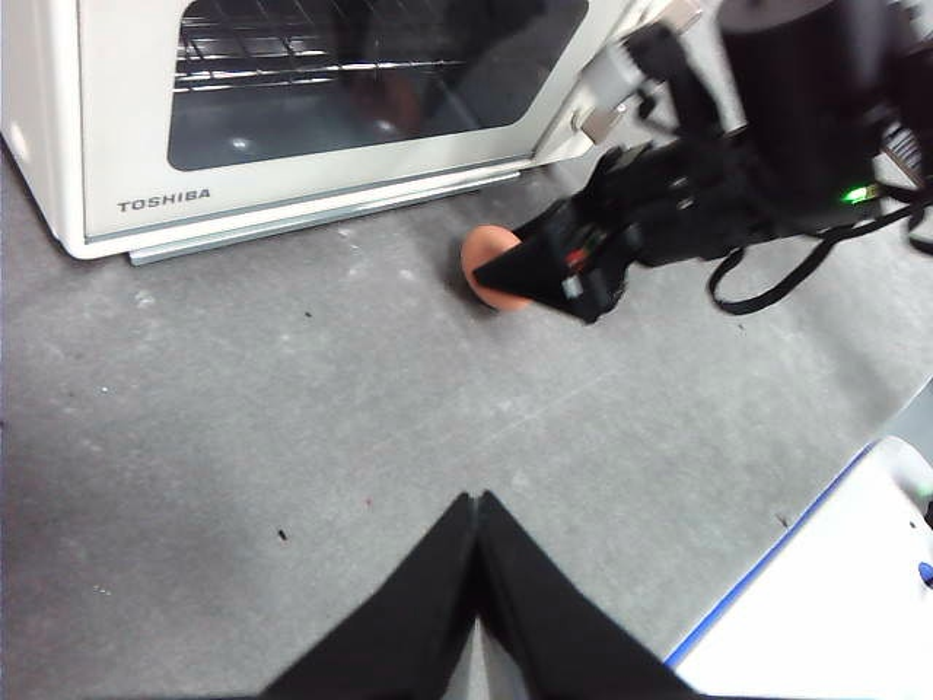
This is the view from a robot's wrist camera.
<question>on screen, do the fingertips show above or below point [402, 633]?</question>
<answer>above</answer>
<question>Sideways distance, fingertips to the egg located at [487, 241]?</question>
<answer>right 0.5 cm</answer>
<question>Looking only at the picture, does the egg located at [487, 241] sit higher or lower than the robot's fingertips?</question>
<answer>higher</answer>
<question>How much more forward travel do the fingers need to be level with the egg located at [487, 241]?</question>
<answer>30.2 cm</answer>
